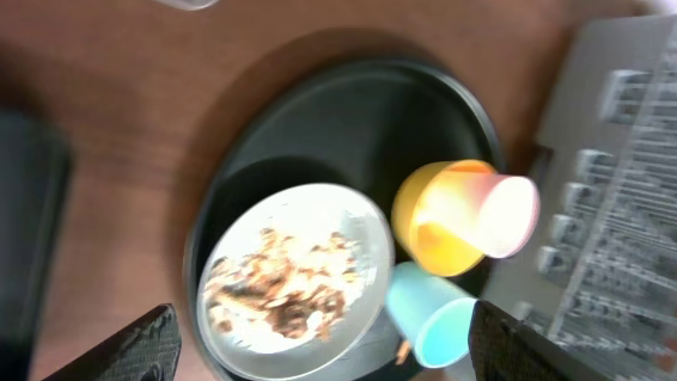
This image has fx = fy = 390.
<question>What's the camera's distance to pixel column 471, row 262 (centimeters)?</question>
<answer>The estimated depth of pixel column 471, row 262 from the camera is 41.3 cm.</answer>
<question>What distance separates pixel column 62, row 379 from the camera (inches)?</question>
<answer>The z-distance from the camera to pixel column 62, row 379 is 2.3 in.</answer>
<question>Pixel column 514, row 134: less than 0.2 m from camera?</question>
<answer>Nope</answer>
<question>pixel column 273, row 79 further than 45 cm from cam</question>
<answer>Nope</answer>
